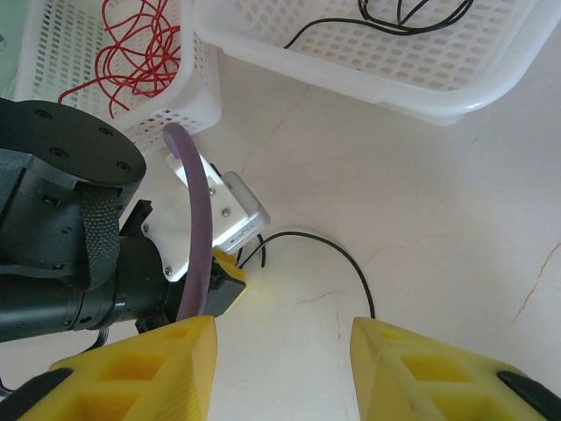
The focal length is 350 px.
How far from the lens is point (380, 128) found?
12.07 inches

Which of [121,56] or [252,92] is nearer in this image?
[252,92]

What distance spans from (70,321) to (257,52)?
0.699 ft

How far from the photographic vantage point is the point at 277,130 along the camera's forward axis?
14.03 inches

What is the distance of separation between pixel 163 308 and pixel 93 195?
0.118m

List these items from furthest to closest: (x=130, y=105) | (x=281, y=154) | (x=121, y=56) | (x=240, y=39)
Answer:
(x=121, y=56), (x=130, y=105), (x=281, y=154), (x=240, y=39)

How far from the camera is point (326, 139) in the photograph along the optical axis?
12.94 inches

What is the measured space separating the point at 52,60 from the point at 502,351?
22.64 inches

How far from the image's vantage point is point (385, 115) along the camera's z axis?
1.010 feet

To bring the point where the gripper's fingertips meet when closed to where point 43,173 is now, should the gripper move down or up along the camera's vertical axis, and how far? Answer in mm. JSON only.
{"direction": "up", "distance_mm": 48}

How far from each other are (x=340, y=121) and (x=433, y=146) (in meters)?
0.088

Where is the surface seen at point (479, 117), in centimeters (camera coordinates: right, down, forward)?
(16.0, -7.4, 27.1)

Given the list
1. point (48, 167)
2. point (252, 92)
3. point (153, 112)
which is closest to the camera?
point (48, 167)

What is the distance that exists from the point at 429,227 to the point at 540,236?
2.79 inches

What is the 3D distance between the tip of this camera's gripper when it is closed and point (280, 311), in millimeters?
220

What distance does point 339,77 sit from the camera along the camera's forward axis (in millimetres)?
218

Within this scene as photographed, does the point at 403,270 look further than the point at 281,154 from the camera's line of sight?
No

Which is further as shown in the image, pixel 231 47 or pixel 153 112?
pixel 153 112

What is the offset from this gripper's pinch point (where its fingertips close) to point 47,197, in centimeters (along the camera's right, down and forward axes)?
(-9.2, -3.9, 4.0)

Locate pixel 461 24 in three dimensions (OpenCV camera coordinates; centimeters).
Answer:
(15.6, -15.8, 29.0)

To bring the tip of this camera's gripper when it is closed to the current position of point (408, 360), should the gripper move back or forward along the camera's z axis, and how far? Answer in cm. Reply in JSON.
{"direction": "back", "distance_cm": 2.3}

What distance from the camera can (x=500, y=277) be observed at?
240 mm

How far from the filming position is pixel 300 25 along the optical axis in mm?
363

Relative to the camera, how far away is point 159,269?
0.226 metres

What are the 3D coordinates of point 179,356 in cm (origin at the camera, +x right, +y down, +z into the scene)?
(-2.0, 3.0, 6.9)

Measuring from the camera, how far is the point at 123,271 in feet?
0.674

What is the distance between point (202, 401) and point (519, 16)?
34.4 cm
